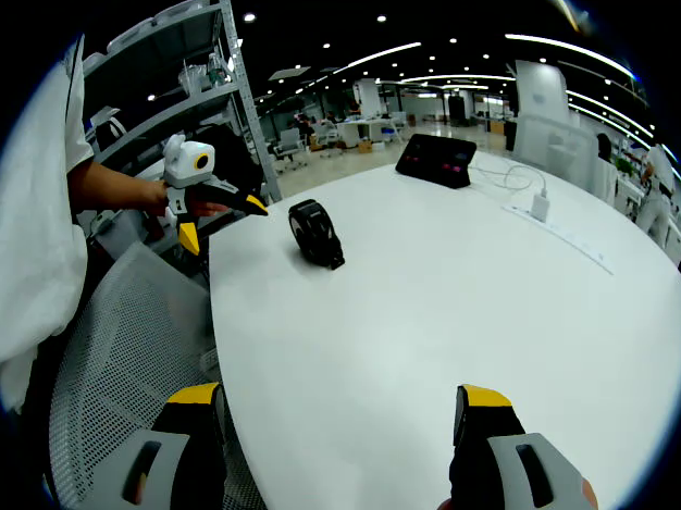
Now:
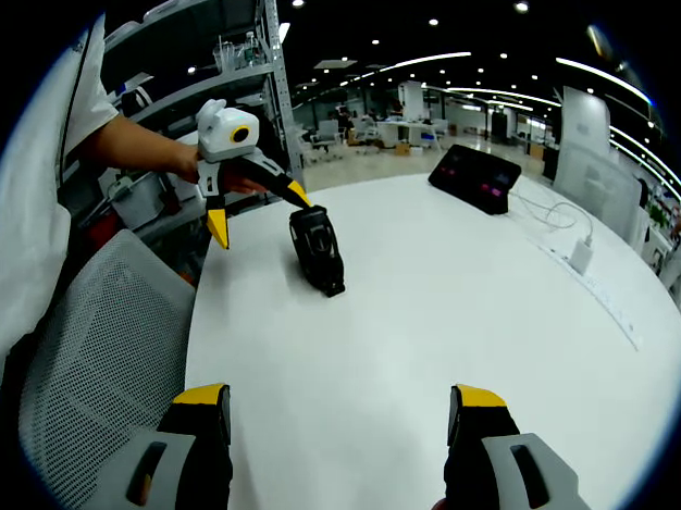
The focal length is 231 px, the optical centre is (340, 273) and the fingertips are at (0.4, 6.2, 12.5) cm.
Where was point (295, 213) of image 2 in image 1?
[293, 207]
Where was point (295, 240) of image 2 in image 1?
[295, 230]
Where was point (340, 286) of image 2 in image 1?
[340, 259]
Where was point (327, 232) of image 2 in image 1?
[324, 216]
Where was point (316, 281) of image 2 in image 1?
[318, 260]
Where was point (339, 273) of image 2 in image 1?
[338, 250]
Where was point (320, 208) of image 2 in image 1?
[312, 200]
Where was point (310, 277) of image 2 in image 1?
[313, 258]
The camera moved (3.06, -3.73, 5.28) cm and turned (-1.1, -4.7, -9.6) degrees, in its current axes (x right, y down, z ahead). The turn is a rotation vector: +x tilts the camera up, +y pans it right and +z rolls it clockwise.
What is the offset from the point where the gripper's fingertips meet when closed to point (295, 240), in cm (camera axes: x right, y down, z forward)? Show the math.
In image 1: (295, 230)
Lens distortion: small
Corrected for the turn = (295, 230) rotated by (1.1, 4.7, 9.6) degrees = (322, 221)
Shift in x = 322 - 295 = 27 px
Pixels from centre = 322 - 340 = -18 px
Depth = (focal length * move right - pixels from centre * move ahead) / shift = (231 * 3.06 - (-18) * 5.28) / 27 = (706.86 - (-95.04)) / 27 = 801.9 / 27 = 29.7 cm
Right of the camera = (x - centre x) * depth / focal length = (295 - 340) * 29.7 / 231 = -5.8 cm
Down from the camera = (y - centre y) * depth / focal length = (240 - 273) * 29.7 / 231 = -4.2 cm
From the fingertips = (right, down, depth) - fingertips = (-5.8, -4.2, 29.7) - (0.4, 6.2, 12.5) = (-6.2, -10.4, 17.2) cm
Would the fingertips close on that exact spot? no
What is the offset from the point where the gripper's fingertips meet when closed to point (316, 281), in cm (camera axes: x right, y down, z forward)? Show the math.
In image 1: (318, 260)
Lens distortion: small
Corrected for the turn = (318, 260) rotated by (1.1, 4.7, 9.6) degrees = (340, 254)
Shift in y = 254 - 281 = -27 px
Pixels from centre = 254 - 273 = -19 px
Depth = (focal length * move down - pixels from centre * move ahead) / shift = (231 * (-3.73) - (-19) * 5.28) / (-27) = (-861.63 - (-100.32)) / (-27) = -761.31 / (-27) = 28.2 cm
Right of the camera = (x - centre x) * depth / focal length = (316 - 340) * 28.2 / 231 = -2.9 cm
Down from the camera = (y - centre y) * depth / focal length = (281 - 273) * 28.2 / 231 = 1.0 cm
From the fingertips = (right, down, depth) - fingertips = (-2.9, 1.0, 28.2) - (0.4, 6.2, 12.5) = (-3.3, -5.2, 15.7) cm
Would the fingertips close on that exact spot? no
